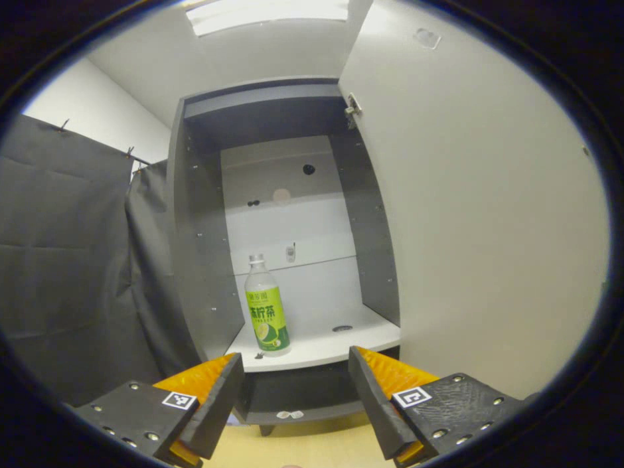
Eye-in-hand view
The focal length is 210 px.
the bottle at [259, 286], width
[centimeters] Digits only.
5.9
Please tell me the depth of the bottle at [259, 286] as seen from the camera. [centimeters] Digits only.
36.1
